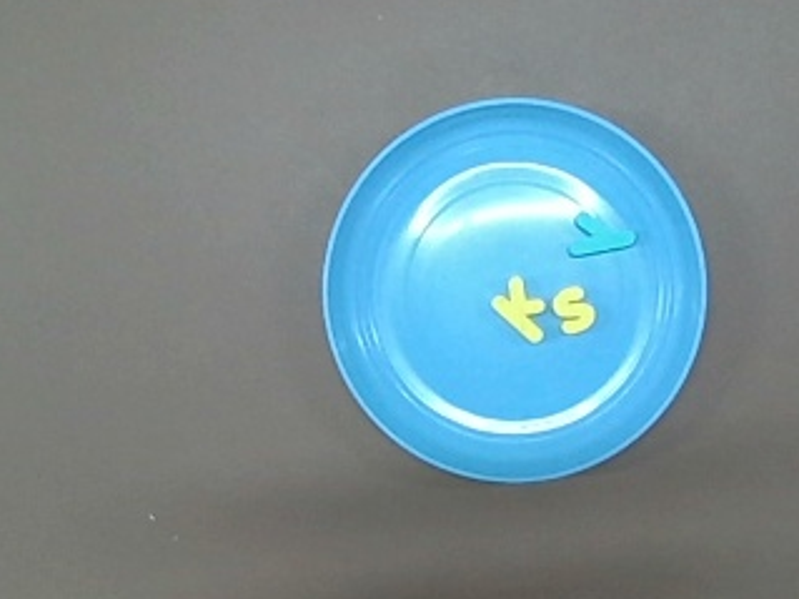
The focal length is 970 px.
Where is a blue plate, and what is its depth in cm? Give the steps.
Location: (514, 281)
Edges: (380, 425), (651, 154)
Span in the image = √((651 − 380)² + (425 − 154)²) = 383 px
True span ≈ 19.7 cm
Depth = focal length × true span ÷ span in the image = 970 × 19.7 ÷ 383 = 49.9 cm
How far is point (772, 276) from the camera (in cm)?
51.6
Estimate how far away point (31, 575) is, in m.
0.557
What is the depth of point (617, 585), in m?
0.538
